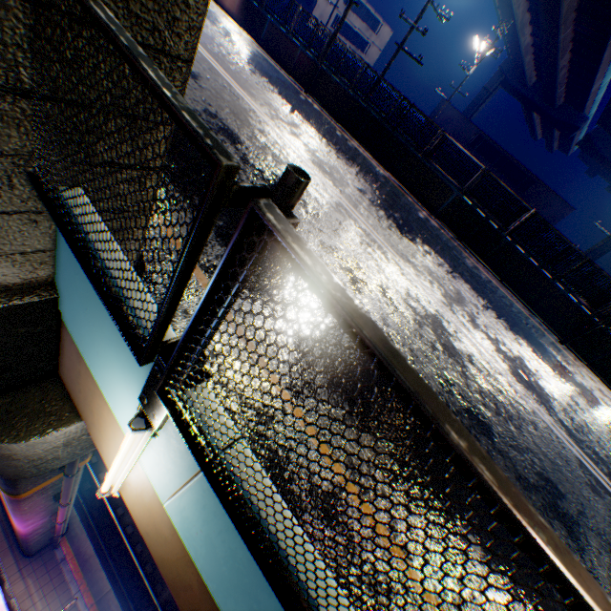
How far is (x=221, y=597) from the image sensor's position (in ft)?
6.95

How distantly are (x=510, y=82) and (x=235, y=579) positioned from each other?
69826mm

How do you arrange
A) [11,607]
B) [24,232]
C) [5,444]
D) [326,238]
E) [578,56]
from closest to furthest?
[24,232] < [5,444] < [326,238] < [11,607] < [578,56]

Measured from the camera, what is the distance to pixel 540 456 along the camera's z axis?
5.93m

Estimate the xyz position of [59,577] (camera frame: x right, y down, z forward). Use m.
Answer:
(-10.09, 11.15, 12.54)

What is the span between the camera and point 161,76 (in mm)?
985

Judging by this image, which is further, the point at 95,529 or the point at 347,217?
the point at 95,529

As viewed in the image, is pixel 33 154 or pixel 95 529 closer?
pixel 33 154

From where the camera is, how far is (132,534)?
1538 cm

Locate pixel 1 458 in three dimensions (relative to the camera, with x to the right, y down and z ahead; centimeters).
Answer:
(-336, 169, 338)

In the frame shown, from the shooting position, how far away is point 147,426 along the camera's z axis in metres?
2.04

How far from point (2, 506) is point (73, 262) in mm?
17683

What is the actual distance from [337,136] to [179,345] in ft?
48.9

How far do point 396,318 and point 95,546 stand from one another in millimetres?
17761

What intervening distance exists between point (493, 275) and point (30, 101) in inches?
583

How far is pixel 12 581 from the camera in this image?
11859 millimetres

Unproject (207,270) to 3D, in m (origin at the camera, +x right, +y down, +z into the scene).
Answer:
(-1.37, -0.49, 4.26)

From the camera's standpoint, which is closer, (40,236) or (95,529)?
(40,236)

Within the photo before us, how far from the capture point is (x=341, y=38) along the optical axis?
1876 inches

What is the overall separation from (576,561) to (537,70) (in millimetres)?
62804

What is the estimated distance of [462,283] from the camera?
10.1m

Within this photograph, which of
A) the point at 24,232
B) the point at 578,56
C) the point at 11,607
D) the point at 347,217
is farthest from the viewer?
the point at 578,56

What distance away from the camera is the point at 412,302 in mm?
7184
